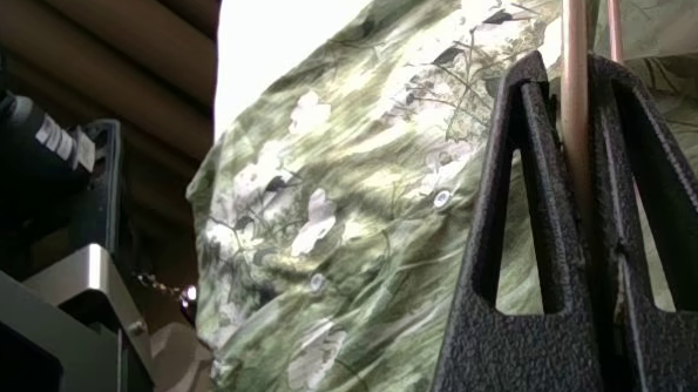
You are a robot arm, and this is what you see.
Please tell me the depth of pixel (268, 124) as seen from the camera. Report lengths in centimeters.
67.2 cm from the camera.

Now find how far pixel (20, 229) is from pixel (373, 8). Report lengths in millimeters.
They're about 415 mm apart.

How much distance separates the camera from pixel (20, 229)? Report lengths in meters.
0.807 m or so.

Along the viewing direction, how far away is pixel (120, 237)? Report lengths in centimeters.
76.2 cm, roughly.

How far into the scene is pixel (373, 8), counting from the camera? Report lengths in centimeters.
It's about 62.2 cm away.

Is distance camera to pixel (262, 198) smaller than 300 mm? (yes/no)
no

